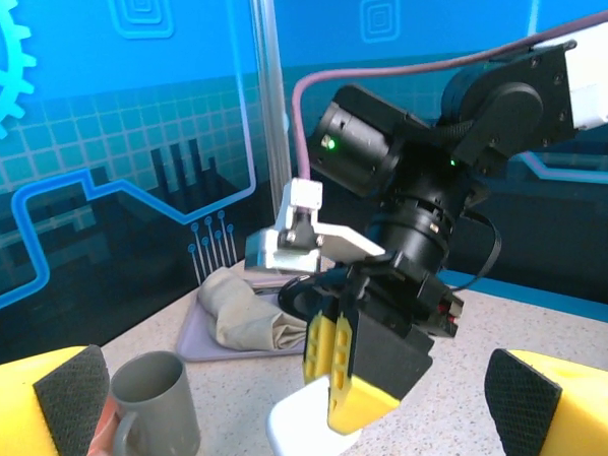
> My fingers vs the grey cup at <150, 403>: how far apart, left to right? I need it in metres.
0.14 metres left.
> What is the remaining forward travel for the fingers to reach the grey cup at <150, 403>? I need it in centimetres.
20 centimetres.
